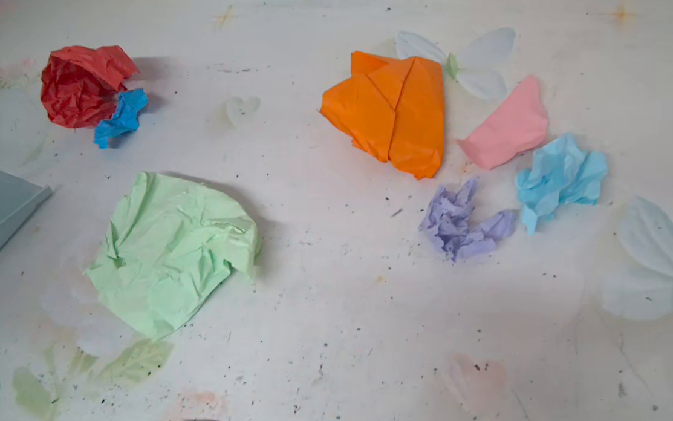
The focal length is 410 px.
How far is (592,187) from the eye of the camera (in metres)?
0.252

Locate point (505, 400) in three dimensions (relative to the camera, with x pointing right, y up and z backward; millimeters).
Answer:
(96, -100, -207)

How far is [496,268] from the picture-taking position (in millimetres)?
253

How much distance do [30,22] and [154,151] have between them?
305 millimetres

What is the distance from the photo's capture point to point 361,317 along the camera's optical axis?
25.6 centimetres

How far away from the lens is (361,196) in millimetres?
310

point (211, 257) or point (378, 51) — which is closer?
point (211, 257)

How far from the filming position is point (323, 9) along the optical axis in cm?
44.8

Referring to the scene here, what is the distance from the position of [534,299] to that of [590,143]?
4.91 inches

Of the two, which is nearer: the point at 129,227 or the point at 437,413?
the point at 437,413

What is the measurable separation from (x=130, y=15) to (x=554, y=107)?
1.510ft

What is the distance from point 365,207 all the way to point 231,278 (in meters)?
0.107

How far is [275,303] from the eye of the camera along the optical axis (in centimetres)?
27.6

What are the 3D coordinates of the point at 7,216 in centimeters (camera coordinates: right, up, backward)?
(-28.3, -1.0, -38.7)

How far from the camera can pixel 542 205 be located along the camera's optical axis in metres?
0.251

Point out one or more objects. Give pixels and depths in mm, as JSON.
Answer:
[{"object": "table", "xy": [432, 378], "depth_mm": 224}]

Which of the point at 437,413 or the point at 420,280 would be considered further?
the point at 420,280

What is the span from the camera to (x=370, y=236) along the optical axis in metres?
0.288
